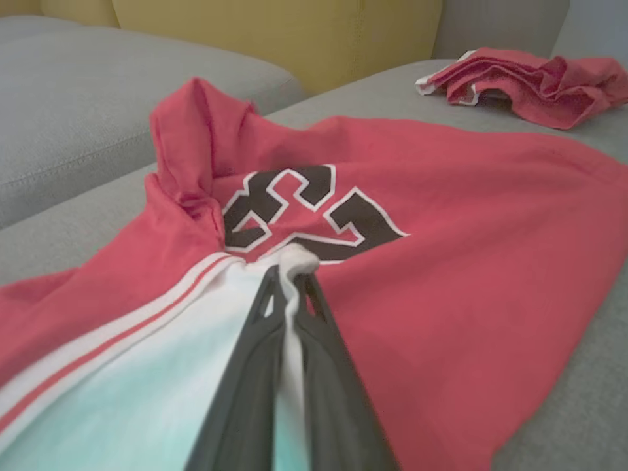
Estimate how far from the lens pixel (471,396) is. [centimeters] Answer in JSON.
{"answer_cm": 11.4}
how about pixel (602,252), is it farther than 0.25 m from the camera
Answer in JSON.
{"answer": false}
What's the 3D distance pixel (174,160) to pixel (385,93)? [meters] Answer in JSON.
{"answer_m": 0.300}
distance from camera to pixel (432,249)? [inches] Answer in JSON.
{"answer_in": 6.4}
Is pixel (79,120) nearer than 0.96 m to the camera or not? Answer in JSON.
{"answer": true}
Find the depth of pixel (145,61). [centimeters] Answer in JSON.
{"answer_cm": 58.8}
